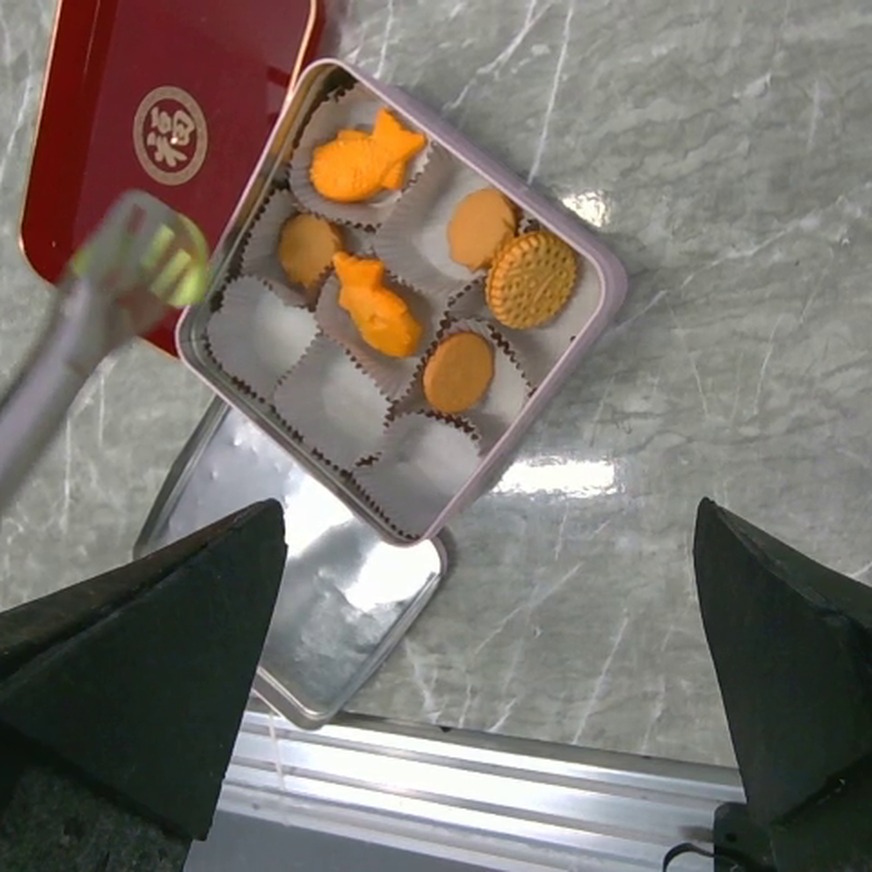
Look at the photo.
To keep clear of the gold round emblem located at (173, 137), which way should the gripper head, left or right, from the camera's view?
Right.
Gust hitting the pale pink rectangular tin located at (611, 286) on its outward-facing side: would it move right or left in the photo?
Left.
